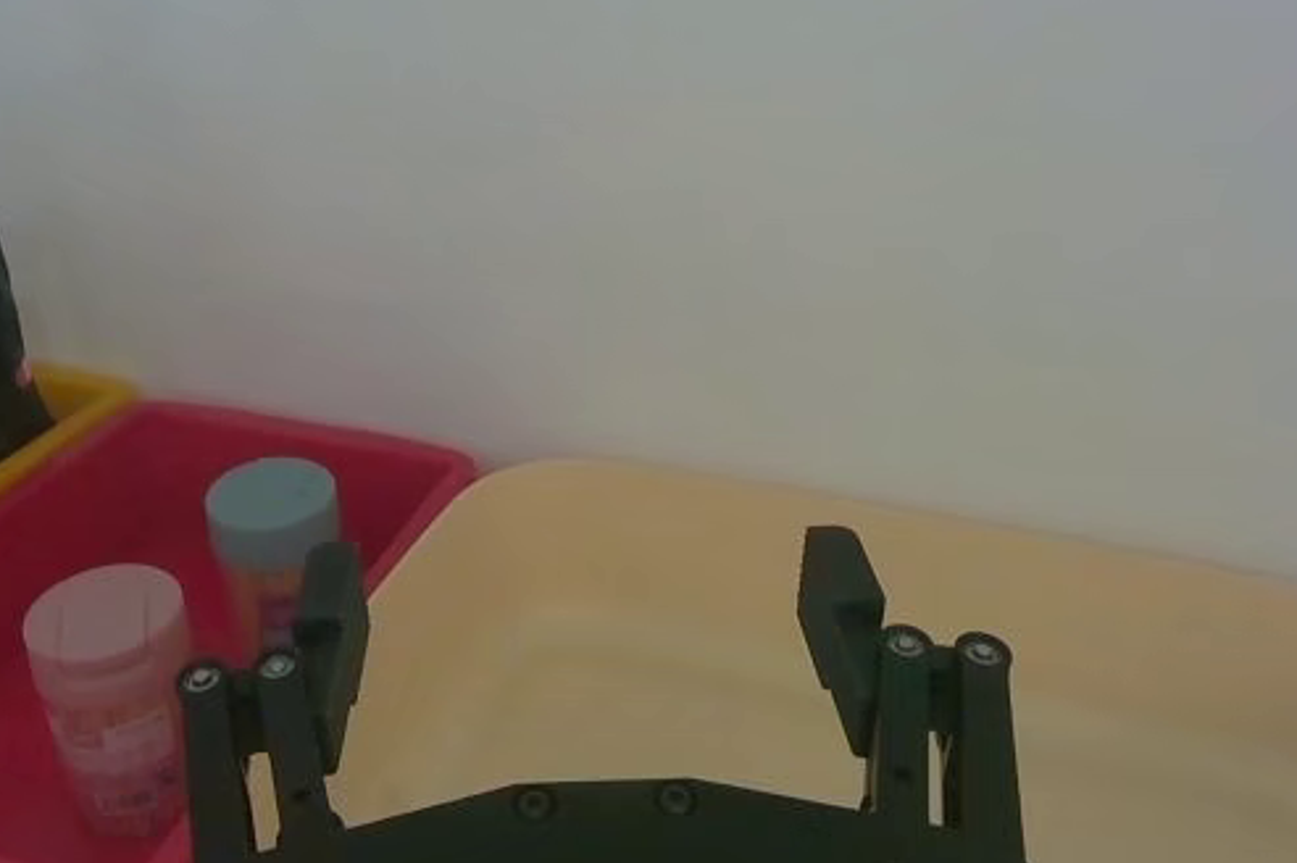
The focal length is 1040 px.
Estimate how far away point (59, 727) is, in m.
0.331
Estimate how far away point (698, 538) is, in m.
0.424
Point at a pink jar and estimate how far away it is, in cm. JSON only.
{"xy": [106, 635], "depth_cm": 32.4}
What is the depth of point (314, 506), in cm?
39.0
